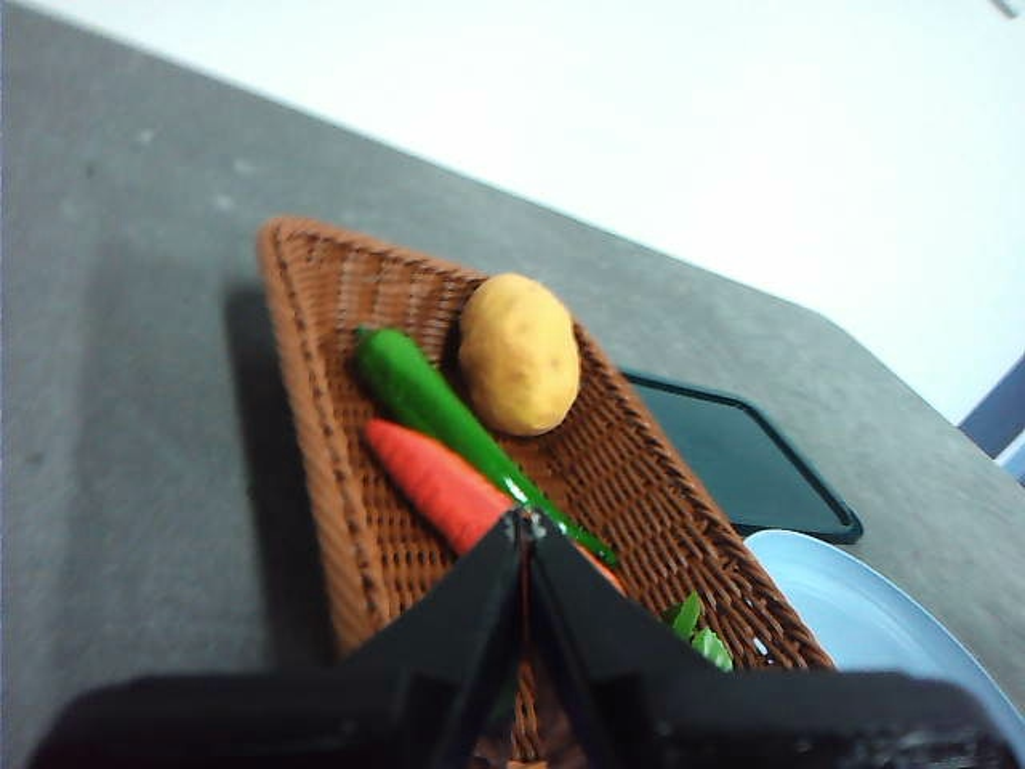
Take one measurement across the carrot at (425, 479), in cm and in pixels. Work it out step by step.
Actual size ≈ 2.7 cm
Edges: (407, 497), (453, 453)
Size in the image = √((453 − 407)² + (497 − 453)²) = 64 px
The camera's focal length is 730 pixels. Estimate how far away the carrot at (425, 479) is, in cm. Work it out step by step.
Distance from the camera = focal length × actual size ÷ size in the image = 730 × 2.7 ÷ 64 = 30.8 cm
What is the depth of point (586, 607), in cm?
9.2
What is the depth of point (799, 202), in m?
0.994
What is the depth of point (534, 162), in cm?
81.3
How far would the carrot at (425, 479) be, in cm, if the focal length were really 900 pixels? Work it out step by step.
Distance from the camera = focal length × actual size ÷ size in the image = 900 × 2.7 ÷ 64 = 38.0 cm
